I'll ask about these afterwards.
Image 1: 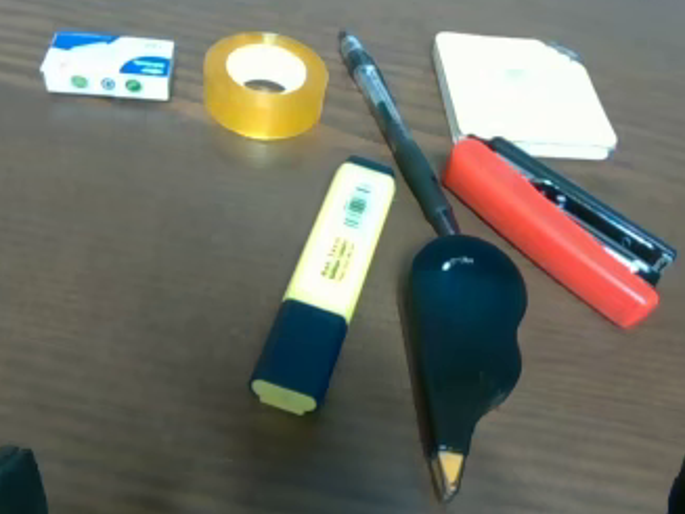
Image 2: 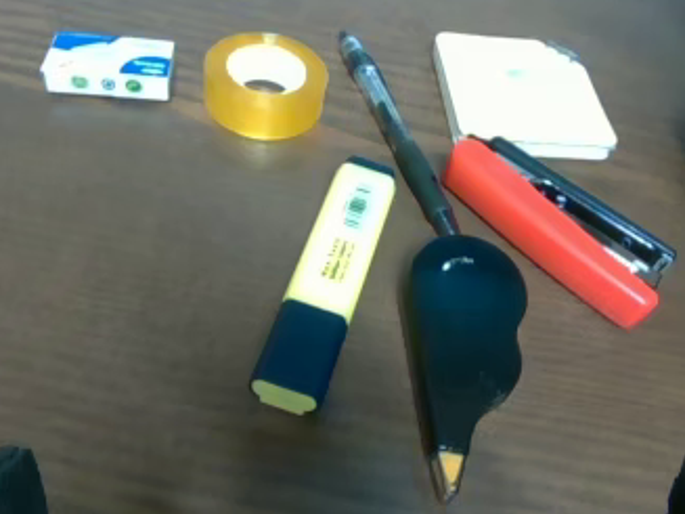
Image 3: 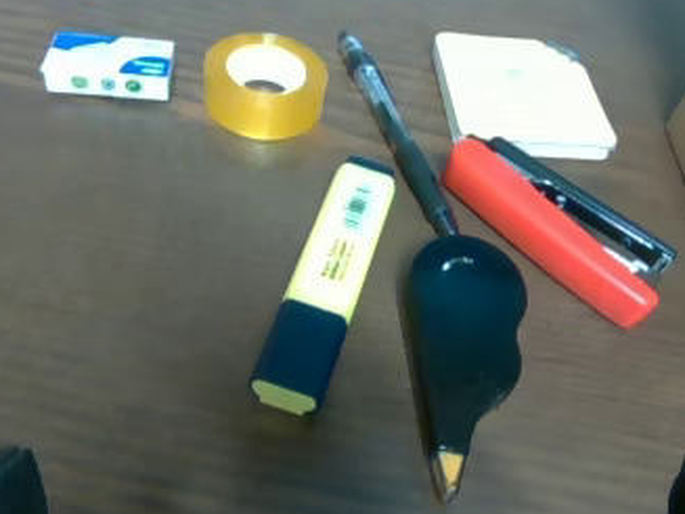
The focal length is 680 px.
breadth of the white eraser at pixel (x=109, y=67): 2.8 centimetres
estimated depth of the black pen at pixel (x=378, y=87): 32.4 centimetres
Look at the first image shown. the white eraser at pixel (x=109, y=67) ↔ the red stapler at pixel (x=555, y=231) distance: 20.0 centimetres
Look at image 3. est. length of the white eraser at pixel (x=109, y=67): 5.4 centimetres
